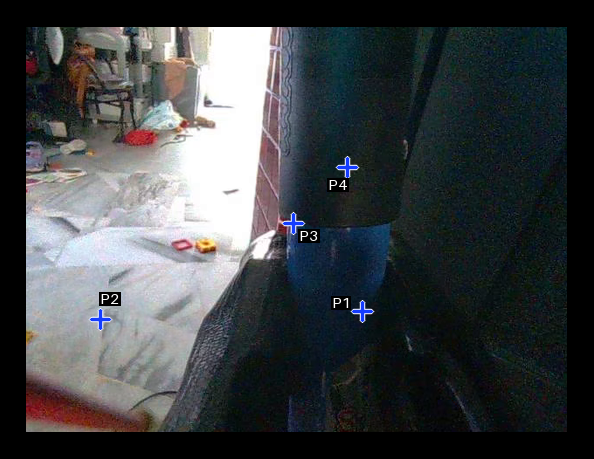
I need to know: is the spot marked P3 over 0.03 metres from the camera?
yes

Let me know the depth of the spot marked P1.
0.069 metres

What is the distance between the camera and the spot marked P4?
0.060 metres

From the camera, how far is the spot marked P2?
1.148 metres

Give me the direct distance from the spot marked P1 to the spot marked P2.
1.285 metres

